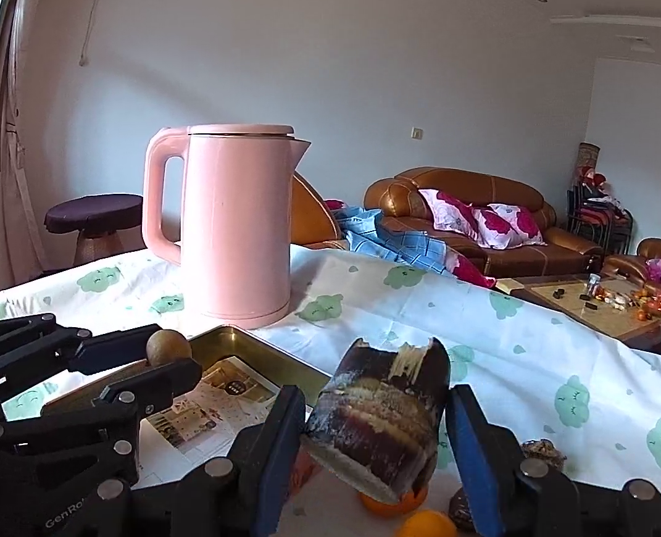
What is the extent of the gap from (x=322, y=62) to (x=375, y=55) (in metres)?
0.43

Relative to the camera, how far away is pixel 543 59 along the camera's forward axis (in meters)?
3.10

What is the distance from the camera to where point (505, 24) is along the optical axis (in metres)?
2.80

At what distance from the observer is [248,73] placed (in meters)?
2.26

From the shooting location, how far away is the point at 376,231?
1.47 m

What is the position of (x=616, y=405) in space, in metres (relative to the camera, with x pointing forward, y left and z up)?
(0.299, -0.302, -0.143)

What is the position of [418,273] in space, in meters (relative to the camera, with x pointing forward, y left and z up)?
(0.481, -0.114, -0.006)

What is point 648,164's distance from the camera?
2.96 metres

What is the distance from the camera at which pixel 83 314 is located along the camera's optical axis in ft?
1.34

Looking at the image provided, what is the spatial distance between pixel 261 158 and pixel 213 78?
2246mm

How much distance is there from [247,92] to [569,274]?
2817mm

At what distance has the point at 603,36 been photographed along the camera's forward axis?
2.73 metres

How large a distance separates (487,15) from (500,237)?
2152 mm

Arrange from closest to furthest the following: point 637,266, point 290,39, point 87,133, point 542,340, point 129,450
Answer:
1. point 129,450
2. point 542,340
3. point 87,133
4. point 290,39
5. point 637,266

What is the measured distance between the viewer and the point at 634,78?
2930mm

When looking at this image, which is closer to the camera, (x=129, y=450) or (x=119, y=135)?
(x=129, y=450)

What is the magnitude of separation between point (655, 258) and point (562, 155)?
5.338 ft

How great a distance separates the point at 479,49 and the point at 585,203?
197.2cm

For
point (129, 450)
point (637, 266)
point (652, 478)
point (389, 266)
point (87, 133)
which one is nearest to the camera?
point (129, 450)

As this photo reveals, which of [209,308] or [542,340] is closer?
[542,340]

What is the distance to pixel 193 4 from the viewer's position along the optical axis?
192.6cm

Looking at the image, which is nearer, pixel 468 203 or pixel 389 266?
pixel 389 266

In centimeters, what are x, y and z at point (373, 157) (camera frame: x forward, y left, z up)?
(281.8, -31.3, 85.9)
